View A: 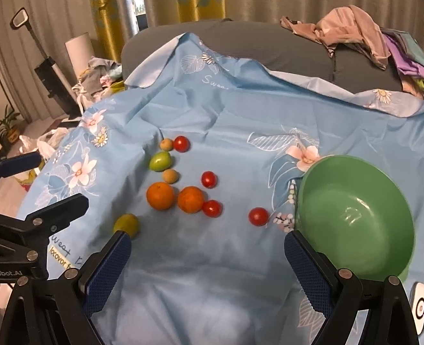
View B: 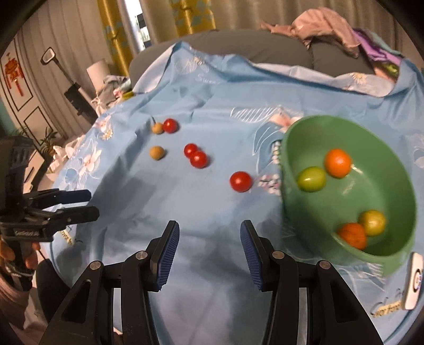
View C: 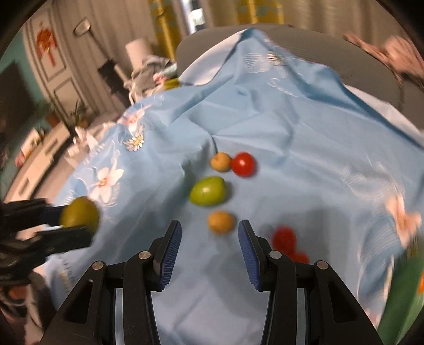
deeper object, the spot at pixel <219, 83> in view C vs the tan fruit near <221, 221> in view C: the spot at pixel <219, 83> in view C
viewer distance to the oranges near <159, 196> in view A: 29.7 centimetres
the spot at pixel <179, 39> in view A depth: 53.0 centimetres
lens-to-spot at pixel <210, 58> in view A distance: 55.9 centimetres
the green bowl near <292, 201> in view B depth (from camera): 14.3 centimetres
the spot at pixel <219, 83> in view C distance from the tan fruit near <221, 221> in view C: 37.6 centimetres
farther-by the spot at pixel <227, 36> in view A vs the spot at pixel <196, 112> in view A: 7.7 centimetres
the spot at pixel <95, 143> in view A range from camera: 43.4 centimetres
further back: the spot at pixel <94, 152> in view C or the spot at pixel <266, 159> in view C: the spot at pixel <94, 152> in view C
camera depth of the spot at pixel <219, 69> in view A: 57.5 centimetres
